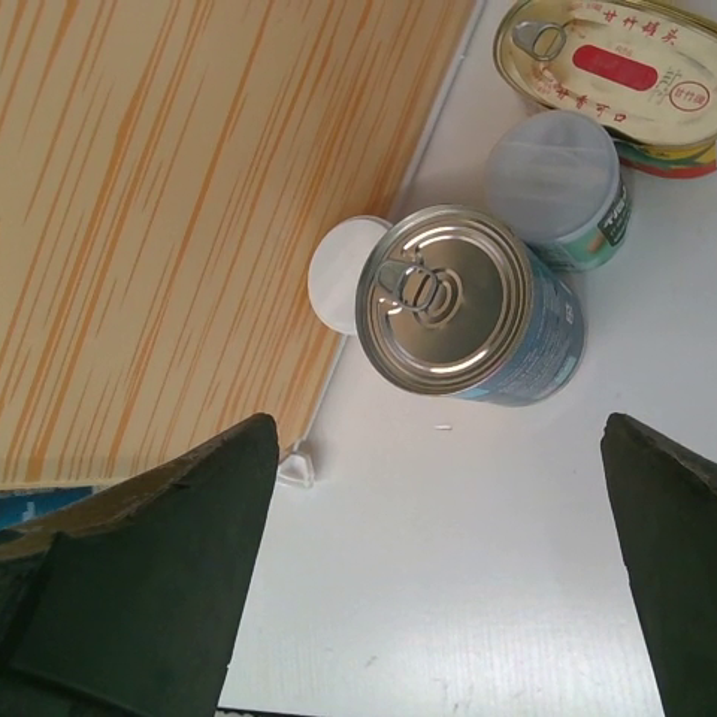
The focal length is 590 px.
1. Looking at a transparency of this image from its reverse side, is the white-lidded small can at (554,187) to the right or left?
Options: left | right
left
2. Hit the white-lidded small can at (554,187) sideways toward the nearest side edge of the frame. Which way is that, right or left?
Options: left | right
right
